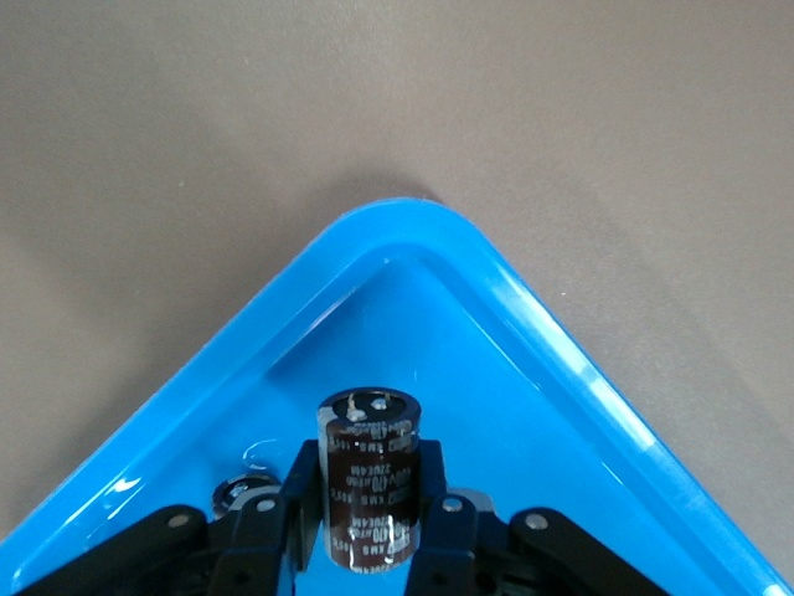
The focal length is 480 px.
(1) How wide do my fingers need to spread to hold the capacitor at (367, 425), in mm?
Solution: 26 millimetres
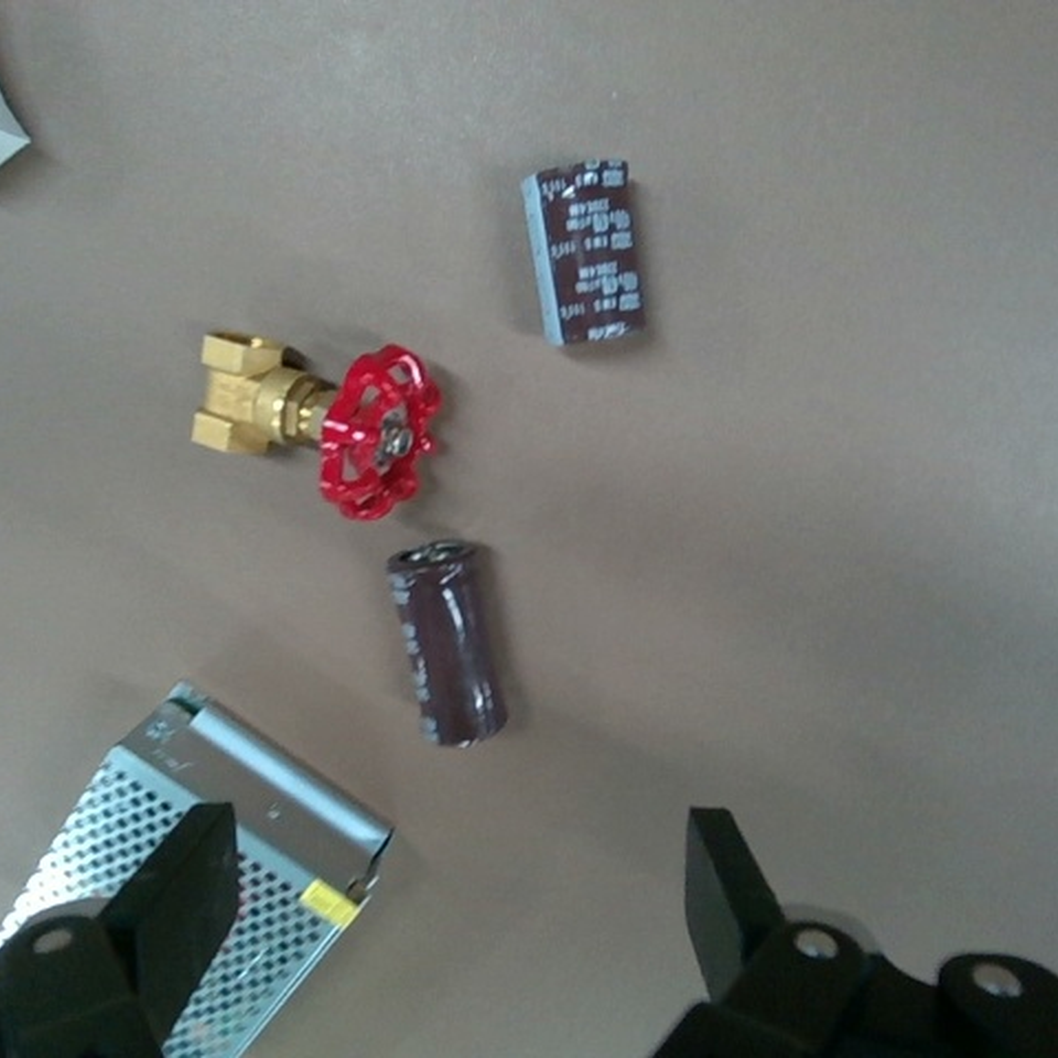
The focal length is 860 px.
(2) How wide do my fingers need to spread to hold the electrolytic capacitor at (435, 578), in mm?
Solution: 26 millimetres
